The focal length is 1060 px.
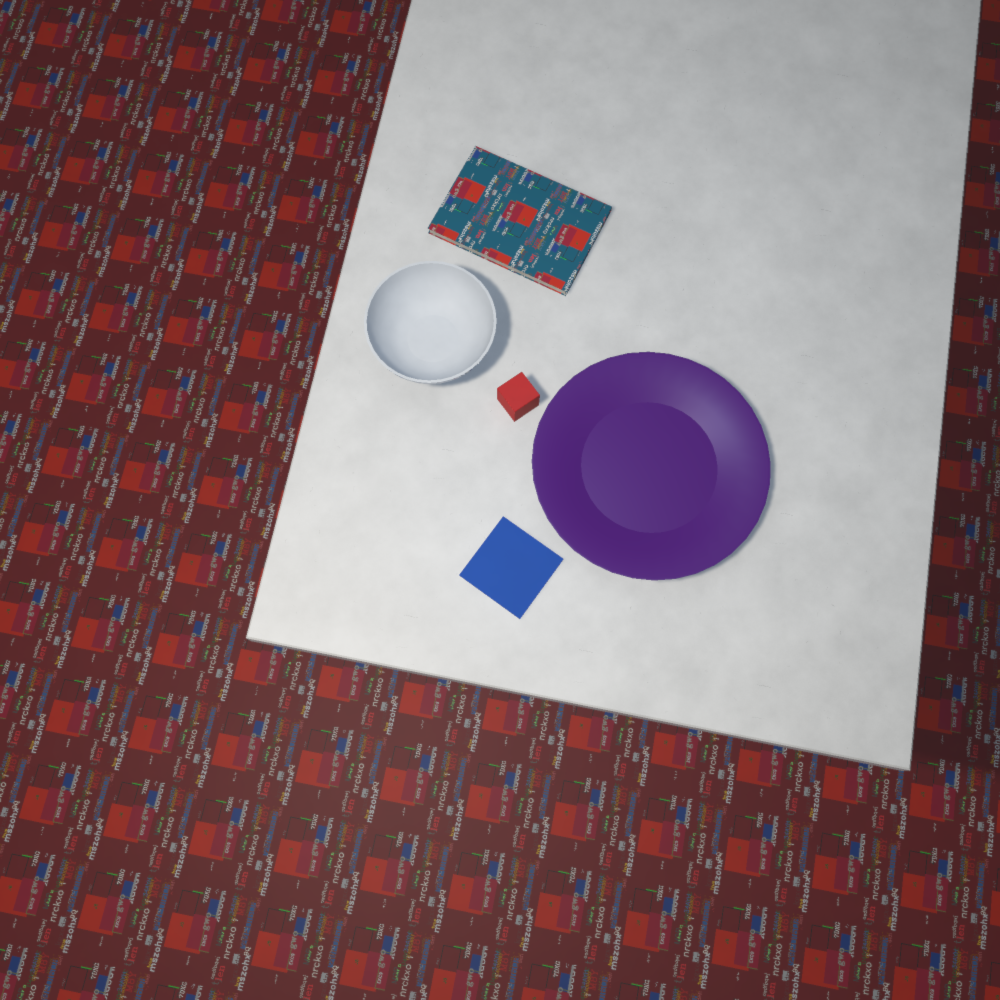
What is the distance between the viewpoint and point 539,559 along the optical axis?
1177 millimetres

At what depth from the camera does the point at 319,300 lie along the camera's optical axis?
2.144 m

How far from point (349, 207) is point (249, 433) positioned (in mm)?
527

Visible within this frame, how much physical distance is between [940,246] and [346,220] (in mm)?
1276

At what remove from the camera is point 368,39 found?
2.307 metres

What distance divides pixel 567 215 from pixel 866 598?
56.8 cm

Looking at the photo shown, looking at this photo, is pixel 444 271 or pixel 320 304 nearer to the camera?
pixel 444 271

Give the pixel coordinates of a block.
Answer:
(518,396)

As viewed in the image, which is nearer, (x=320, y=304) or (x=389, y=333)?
(x=389, y=333)

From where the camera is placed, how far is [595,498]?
1.195 m

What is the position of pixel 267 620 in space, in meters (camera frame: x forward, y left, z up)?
(1.161, 0.256, -0.133)

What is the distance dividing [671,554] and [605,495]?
10.0 cm

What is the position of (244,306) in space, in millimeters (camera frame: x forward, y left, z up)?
(2140, 518, 392)

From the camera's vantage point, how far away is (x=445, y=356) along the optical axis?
4.065 feet

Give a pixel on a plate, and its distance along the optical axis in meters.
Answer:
[651, 466], 1.205 meters

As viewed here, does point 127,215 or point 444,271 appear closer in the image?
point 444,271

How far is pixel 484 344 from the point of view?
1.214m

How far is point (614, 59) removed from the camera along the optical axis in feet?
4.432

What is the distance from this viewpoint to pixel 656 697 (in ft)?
3.744
